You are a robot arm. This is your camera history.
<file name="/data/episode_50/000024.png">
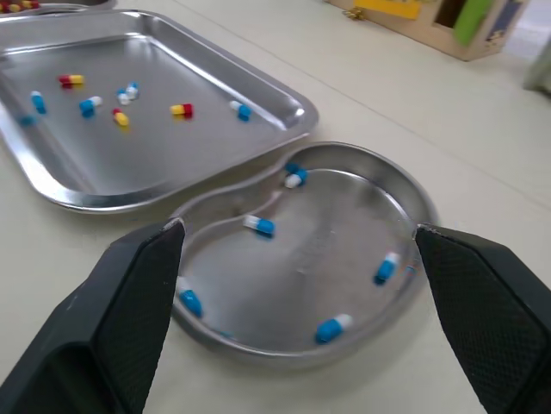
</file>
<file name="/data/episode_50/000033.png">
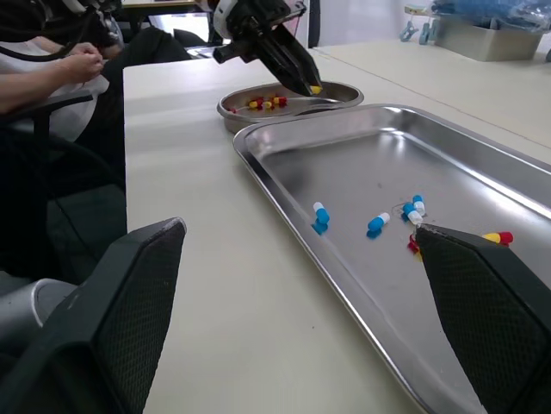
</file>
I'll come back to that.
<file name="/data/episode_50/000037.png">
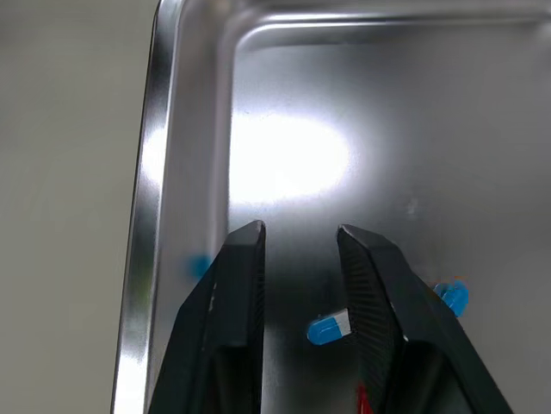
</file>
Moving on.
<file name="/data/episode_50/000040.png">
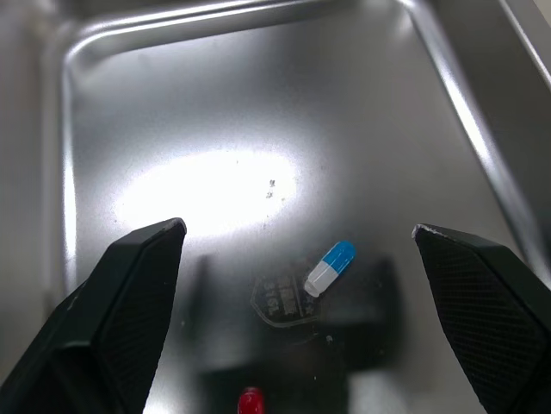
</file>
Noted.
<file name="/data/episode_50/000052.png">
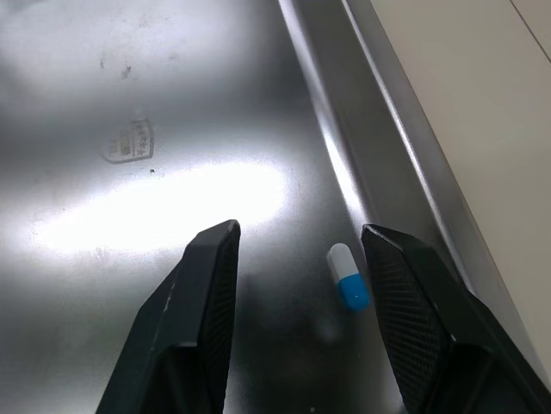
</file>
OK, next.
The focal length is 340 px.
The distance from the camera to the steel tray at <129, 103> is 14.9cm.
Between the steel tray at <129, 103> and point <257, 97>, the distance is 5.7cm.
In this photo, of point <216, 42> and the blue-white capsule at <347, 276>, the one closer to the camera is the blue-white capsule at <347, 276>.
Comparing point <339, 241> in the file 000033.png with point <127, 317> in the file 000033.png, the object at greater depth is point <339, 241> in the file 000033.png.
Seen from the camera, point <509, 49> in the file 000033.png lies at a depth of 58.2cm.
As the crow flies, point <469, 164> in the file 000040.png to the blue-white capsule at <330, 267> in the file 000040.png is 7.0cm.
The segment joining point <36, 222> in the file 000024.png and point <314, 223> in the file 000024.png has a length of 16.2cm.
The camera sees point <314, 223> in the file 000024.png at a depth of 21.3cm.
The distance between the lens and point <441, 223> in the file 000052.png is 10.7cm.
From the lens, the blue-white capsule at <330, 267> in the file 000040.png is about 11.2cm away.
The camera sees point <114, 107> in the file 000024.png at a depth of 28.3cm.
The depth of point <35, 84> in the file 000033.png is 79.1cm.
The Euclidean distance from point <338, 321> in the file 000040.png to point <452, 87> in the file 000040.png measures 10.6cm.
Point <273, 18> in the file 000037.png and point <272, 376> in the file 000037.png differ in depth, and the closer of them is point <272, 376> in the file 000037.png.
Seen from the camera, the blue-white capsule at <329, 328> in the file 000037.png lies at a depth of 11.5cm.
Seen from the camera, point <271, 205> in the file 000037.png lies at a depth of 13.5cm.
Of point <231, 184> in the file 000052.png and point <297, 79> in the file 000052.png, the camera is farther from point <297, 79> in the file 000052.png.
